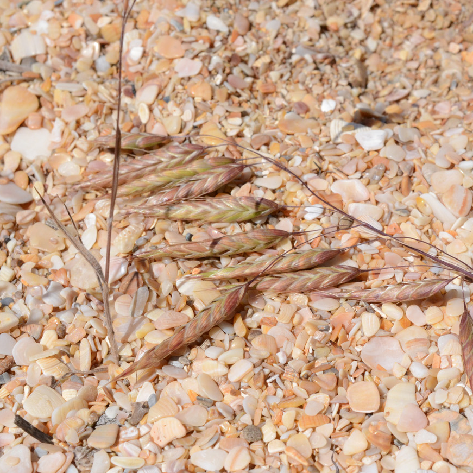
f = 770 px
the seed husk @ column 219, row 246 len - 2.4cm.
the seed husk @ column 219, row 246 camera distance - 12.1cm.
